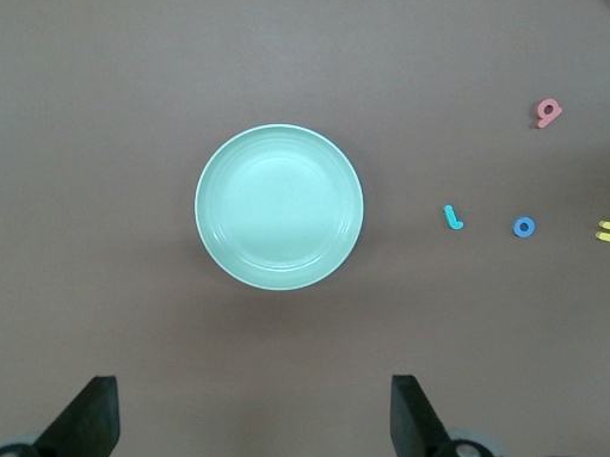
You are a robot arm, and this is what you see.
The lateral shift required before the jaws line up with the green plate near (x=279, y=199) is 0.3 cm right.
The gripper's remaining advance to be level with the green plate is 40.4 cm.
